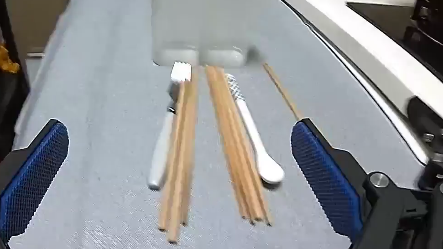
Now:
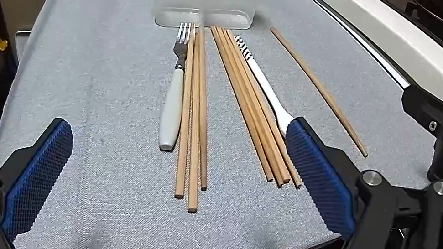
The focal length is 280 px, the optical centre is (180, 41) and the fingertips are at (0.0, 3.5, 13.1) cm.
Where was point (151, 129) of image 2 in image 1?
[142, 168]
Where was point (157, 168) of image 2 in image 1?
[145, 204]
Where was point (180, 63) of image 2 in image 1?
[172, 105]
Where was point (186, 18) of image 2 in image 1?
[182, 57]
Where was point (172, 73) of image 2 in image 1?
[164, 115]
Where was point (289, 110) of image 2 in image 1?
[270, 153]
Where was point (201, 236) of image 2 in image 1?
out of view
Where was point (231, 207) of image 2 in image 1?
[207, 241]
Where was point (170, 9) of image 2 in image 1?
[167, 47]
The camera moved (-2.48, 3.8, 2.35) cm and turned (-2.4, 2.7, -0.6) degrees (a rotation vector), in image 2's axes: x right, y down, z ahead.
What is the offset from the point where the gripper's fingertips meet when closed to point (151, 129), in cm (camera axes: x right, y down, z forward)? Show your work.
In image 1: (142, 168)
Lens distortion: too large to triangulate
Depth by eye: about 23.0 cm
Right of the camera: about -2.4 cm
Down from the camera: about 7.5 cm
From the fingertips = (right, down, depth) - fingertips = (-2.4, 7.5, 23.0) - (0.0, 3.5, 13.1) = (-2.4, 4.0, 9.9) cm
Between the fingers? no
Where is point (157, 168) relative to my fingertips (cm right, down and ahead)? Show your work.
In image 1: (145, 204)
Lens distortion: too large to triangulate
Depth by eye: about 19.6 cm
Right of the camera: about -1.7 cm
Down from the camera: about 9.6 cm
From the fingertips = (right, down, depth) - fingertips = (-1.7, 9.6, 19.6) - (0.0, 3.5, 13.1) = (-1.7, 6.1, 6.5) cm
Between the fingers? no
